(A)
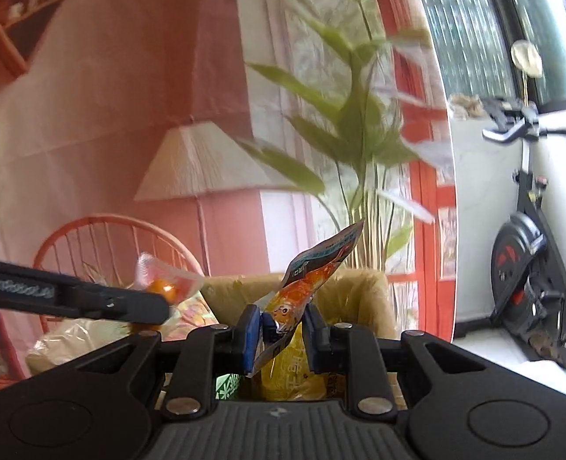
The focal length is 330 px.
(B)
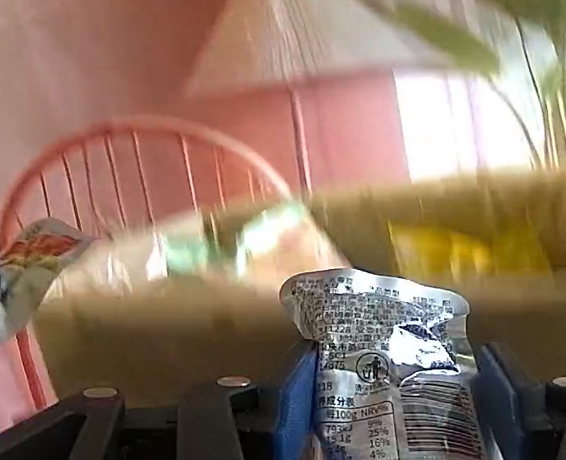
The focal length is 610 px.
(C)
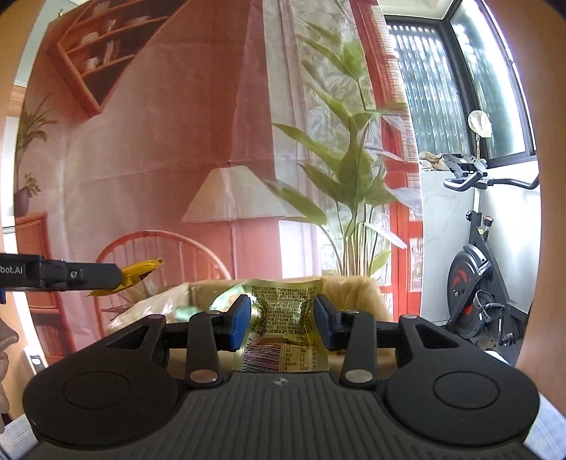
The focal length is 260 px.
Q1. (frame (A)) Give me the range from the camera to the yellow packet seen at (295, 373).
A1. 28.3 cm

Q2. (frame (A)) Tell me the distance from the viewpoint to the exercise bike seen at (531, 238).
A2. 95.4 cm

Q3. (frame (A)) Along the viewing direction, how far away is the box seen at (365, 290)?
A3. 31.3 cm

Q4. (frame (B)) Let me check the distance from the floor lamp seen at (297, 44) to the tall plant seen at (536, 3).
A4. 25.6 cm

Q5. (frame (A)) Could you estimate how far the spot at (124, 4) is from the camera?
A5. 46.7 cm

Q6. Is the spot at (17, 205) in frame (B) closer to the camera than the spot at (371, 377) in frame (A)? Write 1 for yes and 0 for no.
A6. 0

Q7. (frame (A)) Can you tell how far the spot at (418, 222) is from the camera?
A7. 59.2 cm

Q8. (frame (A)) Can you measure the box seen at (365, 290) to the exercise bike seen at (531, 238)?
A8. 105.6 cm

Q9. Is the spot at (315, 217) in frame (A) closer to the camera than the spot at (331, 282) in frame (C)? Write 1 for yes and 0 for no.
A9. 0

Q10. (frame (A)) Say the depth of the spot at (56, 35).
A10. 45.8 cm

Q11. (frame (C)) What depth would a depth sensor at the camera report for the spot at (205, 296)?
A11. 41.3 cm

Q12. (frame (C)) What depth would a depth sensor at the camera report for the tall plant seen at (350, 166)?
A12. 60.4 cm

